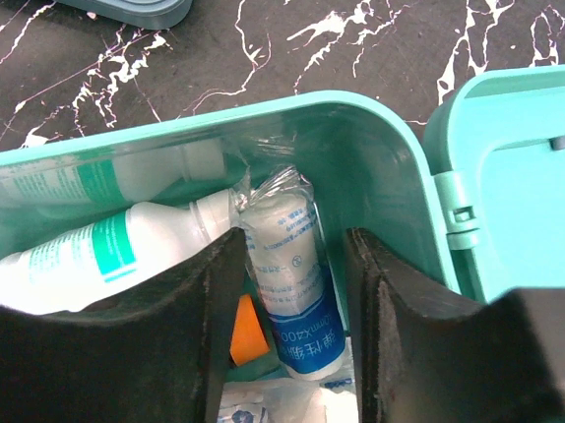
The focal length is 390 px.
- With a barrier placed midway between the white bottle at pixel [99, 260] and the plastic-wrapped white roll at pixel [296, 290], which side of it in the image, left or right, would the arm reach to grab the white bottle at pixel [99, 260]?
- left
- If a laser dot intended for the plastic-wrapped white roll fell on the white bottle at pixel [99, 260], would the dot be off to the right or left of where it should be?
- left
